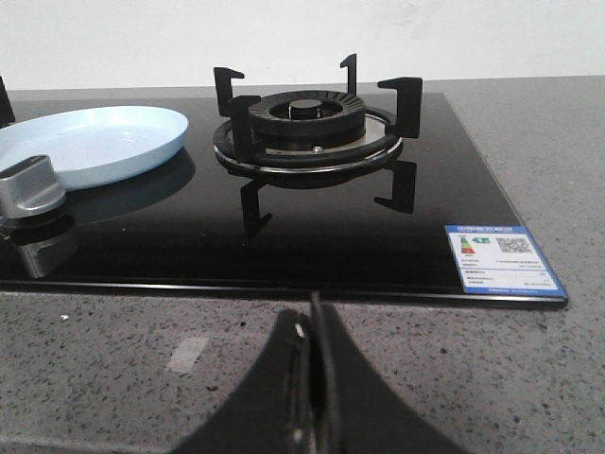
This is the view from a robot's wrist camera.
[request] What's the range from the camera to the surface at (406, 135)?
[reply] 39.6 cm.
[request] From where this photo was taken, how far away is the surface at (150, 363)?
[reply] 20.6 cm or so.
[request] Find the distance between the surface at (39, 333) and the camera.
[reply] I'd estimate 22.6 cm.
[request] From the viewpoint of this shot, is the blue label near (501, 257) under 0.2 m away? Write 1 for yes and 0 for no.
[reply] 0
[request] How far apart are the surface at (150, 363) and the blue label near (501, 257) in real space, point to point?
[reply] Best guess: 18.5 cm.
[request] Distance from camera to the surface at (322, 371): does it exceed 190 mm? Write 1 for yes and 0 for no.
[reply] 0
